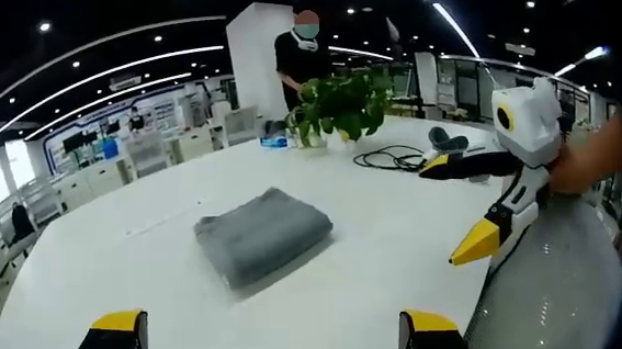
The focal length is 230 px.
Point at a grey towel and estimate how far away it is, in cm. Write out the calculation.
Position in the image: (262, 234)
Edge pixels: (208, 261), (313, 205)
Apparent size = sqrt((313 - 208)^2 + (261 - 205)^2) = 119 px
True size: about 19.0 cm
Distance = focal length * true size / apparent size = 230 * 19.0 / 119 = 36.7 cm
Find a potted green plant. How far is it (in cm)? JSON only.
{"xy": [337, 107], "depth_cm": 69.1}
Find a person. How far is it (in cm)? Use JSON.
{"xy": [300, 52], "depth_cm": 146.7}
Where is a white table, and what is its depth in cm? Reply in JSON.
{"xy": [159, 304], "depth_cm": 27.9}
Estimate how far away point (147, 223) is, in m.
0.523
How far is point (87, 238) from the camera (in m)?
0.495
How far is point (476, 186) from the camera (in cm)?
45.0
